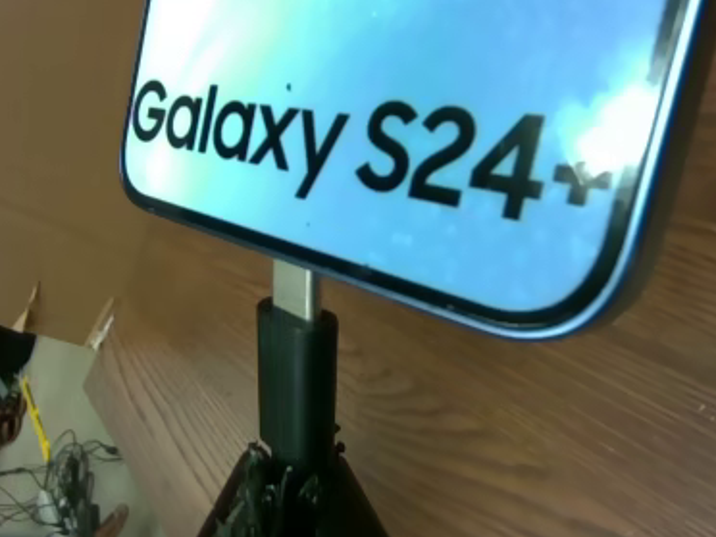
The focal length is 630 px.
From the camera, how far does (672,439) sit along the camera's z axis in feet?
1.10

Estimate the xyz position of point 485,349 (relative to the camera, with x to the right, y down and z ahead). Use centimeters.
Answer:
(8.5, 5.4, 42.7)

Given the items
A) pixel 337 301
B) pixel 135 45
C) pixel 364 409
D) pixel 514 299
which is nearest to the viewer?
pixel 514 299

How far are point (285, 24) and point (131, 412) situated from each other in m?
0.73

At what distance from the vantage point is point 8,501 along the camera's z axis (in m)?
2.85

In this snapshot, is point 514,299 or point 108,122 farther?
point 108,122

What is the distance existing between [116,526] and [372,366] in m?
2.14

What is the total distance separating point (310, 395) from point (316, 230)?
0.03 metres

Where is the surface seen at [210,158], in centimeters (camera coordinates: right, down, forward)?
(-2.0, -1.5, 8.4)

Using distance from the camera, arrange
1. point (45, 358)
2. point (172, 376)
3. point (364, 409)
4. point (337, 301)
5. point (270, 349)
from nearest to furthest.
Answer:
point (270, 349), point (364, 409), point (337, 301), point (172, 376), point (45, 358)

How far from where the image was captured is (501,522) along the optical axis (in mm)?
382

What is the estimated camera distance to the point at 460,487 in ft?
1.34

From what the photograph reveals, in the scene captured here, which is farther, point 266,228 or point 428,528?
point 428,528

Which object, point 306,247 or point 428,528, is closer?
point 306,247

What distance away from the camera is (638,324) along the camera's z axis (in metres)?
0.36

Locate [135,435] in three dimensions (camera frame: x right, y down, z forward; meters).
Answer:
(-0.258, 0.194, 0.709)

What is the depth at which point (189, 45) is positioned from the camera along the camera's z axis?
0.09 metres

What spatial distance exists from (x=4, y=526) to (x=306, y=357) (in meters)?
3.36

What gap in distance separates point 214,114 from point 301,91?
0.01 meters

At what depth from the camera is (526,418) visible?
391 millimetres

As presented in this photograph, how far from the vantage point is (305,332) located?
0.282 ft

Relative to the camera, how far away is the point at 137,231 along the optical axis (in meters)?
0.84

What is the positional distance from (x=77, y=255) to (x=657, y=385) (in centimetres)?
69.9
